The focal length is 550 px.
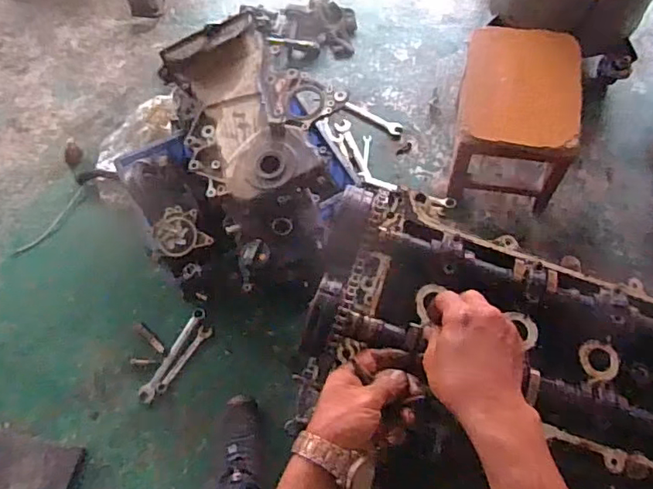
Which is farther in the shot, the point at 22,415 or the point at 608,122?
the point at 608,122

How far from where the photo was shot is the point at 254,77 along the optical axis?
43.59 inches

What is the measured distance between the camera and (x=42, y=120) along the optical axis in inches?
53.06

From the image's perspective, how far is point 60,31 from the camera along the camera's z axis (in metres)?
1.435

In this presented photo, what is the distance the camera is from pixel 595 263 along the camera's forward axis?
1.174 m

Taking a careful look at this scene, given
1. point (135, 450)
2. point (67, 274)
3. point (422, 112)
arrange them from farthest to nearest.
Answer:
point (422, 112)
point (67, 274)
point (135, 450)

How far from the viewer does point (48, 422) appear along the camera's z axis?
1.033 meters

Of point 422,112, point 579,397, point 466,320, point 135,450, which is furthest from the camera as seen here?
point 422,112

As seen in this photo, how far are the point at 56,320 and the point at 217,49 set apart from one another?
64.1 cm

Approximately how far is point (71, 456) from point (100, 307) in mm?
290

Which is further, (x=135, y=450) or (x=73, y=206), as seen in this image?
(x=73, y=206)

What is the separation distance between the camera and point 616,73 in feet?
3.996

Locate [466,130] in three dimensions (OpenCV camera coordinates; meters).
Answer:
(0.283, -0.230, 1.107)

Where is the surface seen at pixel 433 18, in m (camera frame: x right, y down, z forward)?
(0.286, -0.605, 1.463)

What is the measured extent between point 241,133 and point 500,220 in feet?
2.045

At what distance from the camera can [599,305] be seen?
0.566 metres

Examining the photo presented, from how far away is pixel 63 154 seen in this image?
51.75 inches

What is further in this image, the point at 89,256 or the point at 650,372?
the point at 89,256

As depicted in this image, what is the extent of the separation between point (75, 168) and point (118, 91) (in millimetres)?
223

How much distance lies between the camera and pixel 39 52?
1425mm

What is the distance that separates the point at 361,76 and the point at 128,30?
595 mm

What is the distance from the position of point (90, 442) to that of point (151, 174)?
1.699 feet

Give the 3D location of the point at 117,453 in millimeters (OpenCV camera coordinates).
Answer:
(-383, 384, 1019)
